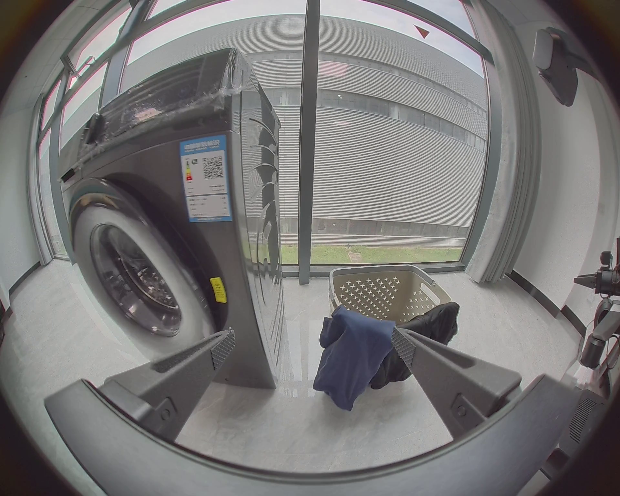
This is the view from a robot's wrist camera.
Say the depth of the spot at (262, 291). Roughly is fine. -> 35cm from the camera.
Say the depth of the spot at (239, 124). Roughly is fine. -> 17cm from the camera.
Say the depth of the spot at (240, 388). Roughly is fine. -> 46cm from the camera.
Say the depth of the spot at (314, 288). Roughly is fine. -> 102cm from the camera.
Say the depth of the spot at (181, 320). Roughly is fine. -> 28cm from the camera.
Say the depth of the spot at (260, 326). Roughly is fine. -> 32cm from the camera.
